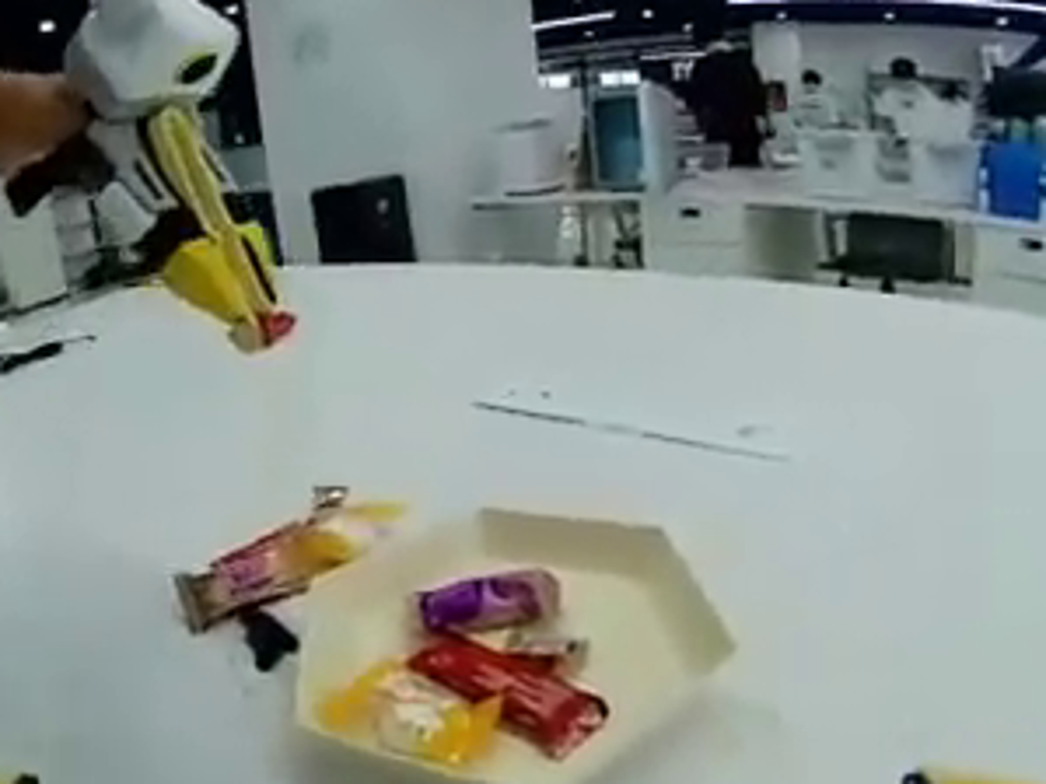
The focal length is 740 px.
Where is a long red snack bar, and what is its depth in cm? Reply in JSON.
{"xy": [543, 705], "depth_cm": 31.0}
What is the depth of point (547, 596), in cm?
38.0
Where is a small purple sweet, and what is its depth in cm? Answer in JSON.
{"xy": [498, 600], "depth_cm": 37.7}
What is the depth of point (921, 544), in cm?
40.0
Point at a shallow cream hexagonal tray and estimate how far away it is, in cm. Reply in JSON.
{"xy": [638, 607], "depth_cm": 38.5}
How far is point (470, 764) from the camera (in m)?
0.29
